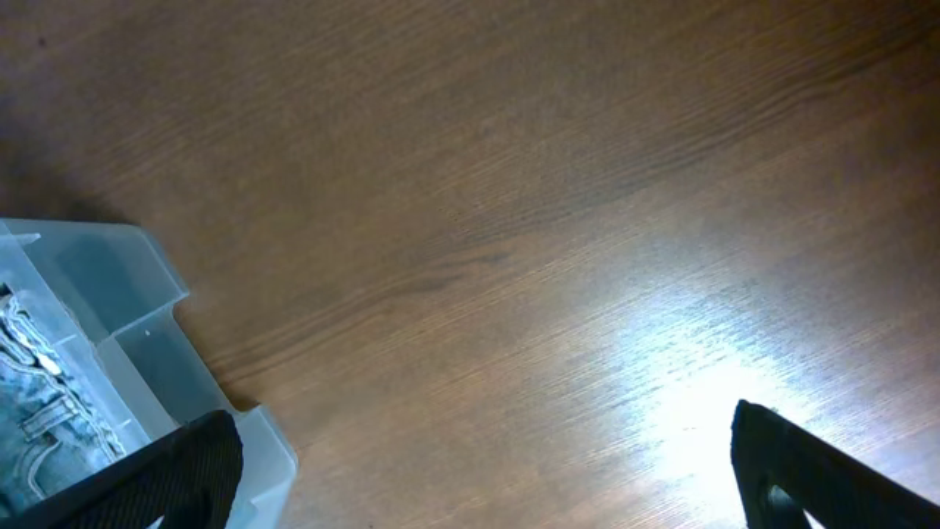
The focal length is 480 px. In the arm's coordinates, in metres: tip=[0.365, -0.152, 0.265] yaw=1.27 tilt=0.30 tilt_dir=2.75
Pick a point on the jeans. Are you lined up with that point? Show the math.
Jeans: at (60, 445)
Going straight down, the gripper lands at: (457, 261)
Offset right in the image ≈ -0.236 m
Offset up in the image ≈ -0.099 m
Image right, in the arm's axes = (cos(yaw), sin(yaw)) = (cos(1.27), sin(1.27)) = (0.296, 0.955)
Image up, in the arm's axes = (-sin(yaw), cos(yaw)) = (-0.955, 0.296)
Move = offset right × image right + offset up × image up = -0.236 × (0.296, 0.955) + (-0.099) × (-0.955, 0.296) = (0.025, -0.255) m
Target = tip + move = (0.365, -0.152) + (0.025, -0.255) = (0.390, -0.407) m
Distance to move = √(0.025² + (-0.255)²) = 0.256 m
Lined up (within 0.02 m)? 0.256 ≥ 0.02, so no
